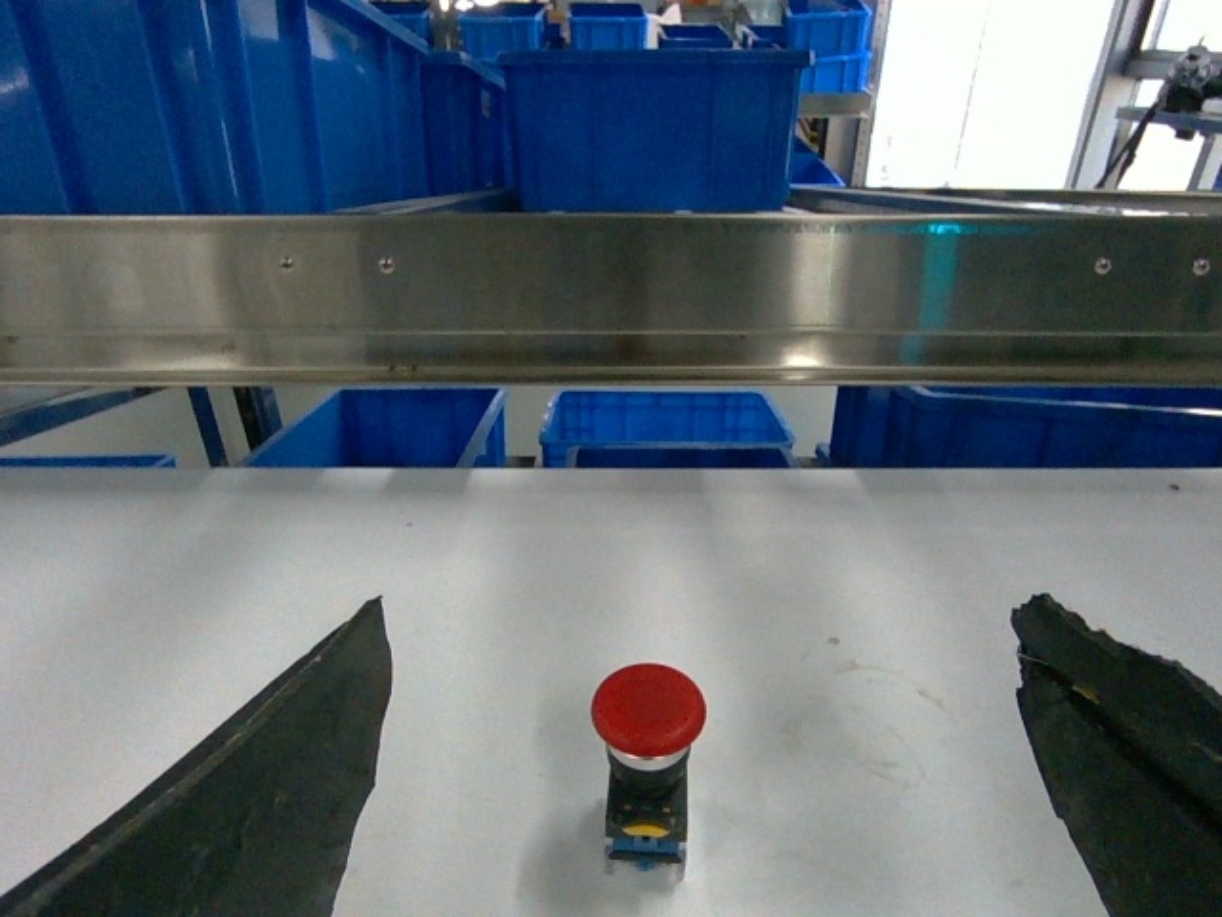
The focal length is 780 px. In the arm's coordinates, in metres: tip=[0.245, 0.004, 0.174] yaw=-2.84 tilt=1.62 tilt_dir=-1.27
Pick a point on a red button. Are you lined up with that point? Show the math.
Red button: at (648, 709)
Spot straight below the gripper: below the image
Offset right in the image: about -0.001 m
Offset up in the image: about 0.114 m
Image right, in the arm's axes = (cos(yaw), sin(yaw)) = (cos(-2.84), sin(-2.84)) = (-0.955, -0.297)
Image up, in the arm's axes = (-sin(yaw), cos(yaw)) = (0.297, -0.955)
Move = offset right * image right + offset up * image up = -0.001 * (-0.955, -0.297) + 0.114 * (0.297, -0.955) = (0.035, -0.109) m
New position = tip + move = (0.245, 0.004) + (0.035, -0.109) = (0.280, -0.105) m
Distance to move = sqrt(0.035^2 + (-0.109)^2) = 0.114 m
Lined up (within 0.02 m)? 0.114 >= 0.02, so no
